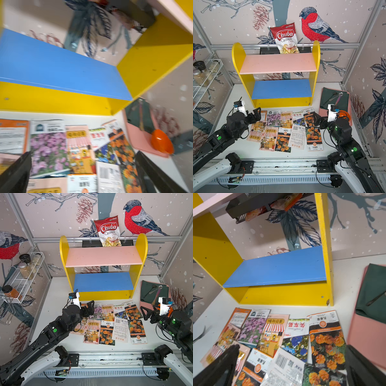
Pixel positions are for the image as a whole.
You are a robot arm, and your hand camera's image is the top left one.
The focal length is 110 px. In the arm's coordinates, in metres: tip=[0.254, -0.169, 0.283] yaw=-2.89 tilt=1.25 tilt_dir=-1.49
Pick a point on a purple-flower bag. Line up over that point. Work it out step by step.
Purple-flower bag: at (47, 150)
Spot straight below the gripper: (34, 185)
Error right in the picture ≈ 0.016 m
Error up in the picture ≈ 0.078 m
Picture right, in the arm's axes = (cos(yaw), sin(yaw)) = (cos(-2.89), sin(-2.89)) = (-0.969, -0.249)
Picture up, in the arm's axes = (-sin(yaw), cos(yaw)) = (0.249, -0.969)
Move = error right * picture right + error up * picture up = 0.016 * (-0.969, -0.249) + 0.078 * (0.249, -0.969) = (0.004, -0.080) m
Target = tip + move = (0.254, -0.169) + (0.004, -0.080) = (0.258, -0.249) m
Length of the move = sqrt(0.004^2 + (-0.080)^2) = 0.080 m
Lined up already (within 0.02 m)? 0.080 >= 0.02, so no
